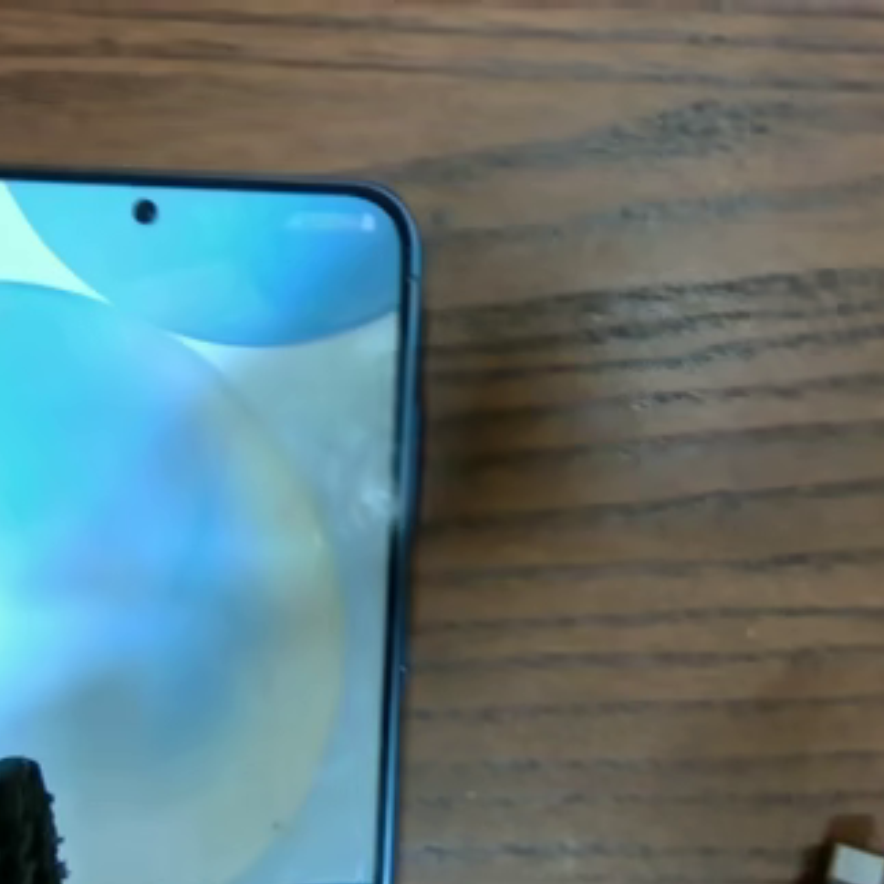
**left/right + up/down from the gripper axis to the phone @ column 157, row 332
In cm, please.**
left 4.4 centimeters, then up 3.8 centimeters

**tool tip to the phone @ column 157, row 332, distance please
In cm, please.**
7.6 centimeters

